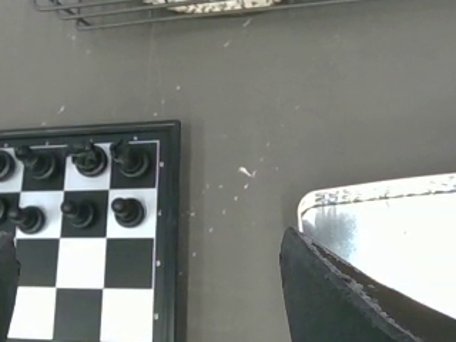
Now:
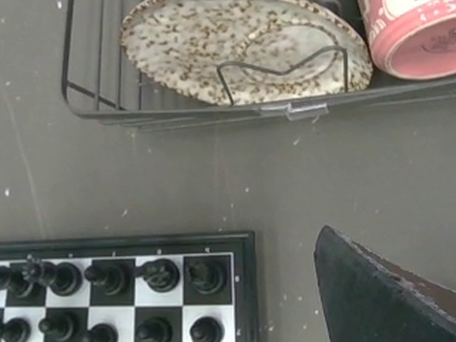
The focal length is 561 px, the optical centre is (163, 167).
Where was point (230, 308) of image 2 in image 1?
[153, 191]
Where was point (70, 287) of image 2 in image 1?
[3, 171]
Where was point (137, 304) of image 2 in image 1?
[66, 188]
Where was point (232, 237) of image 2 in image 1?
[159, 126]
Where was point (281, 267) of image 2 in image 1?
[205, 158]
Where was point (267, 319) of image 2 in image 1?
[189, 206]
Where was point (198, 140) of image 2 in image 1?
[135, 42]
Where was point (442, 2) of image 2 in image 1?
out of view
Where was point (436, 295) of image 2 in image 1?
on the gripper
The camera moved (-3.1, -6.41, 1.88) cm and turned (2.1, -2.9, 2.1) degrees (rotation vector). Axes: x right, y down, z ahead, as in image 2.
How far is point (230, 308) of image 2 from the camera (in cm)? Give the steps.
In image 1: (153, 191)
Lens distortion: small
Without the rotation = (153, 191) rotated by (-2.1, 2.9, -2.1) degrees = (183, 211)
Shift in y = 211 − 308 = -97 px
Pixels from centre = 211 − 167 = 44 px
Depth = (focal length × move down − pixels from centre × move ahead) ÷ shift = (561 × (-6.41) − 44 × 1.88) ÷ (-97) = (-3596.01 − 82.72) ÷ (-97) = -3678.73 ÷ (-97) = 37.9 cm
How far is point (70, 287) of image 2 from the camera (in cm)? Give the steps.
In image 1: (3, 171)
Lens distortion: small
Without the rotation = (3, 171) rotated by (-2.1, 2.9, -2.1) degrees = (34, 197)
Shift in y = 197 − 287 = -90 px
Pixels from centre = 197 − 167 = 30 px
Depth = (focal length × move down − pixels from centre × move ahead) ÷ shift = (561 × (-6.41) − 30 × 1.88) ÷ (-90) = (-3596.01 − 56.4) ÷ (-90) = -3652.41 ÷ (-90) = 40.6 cm
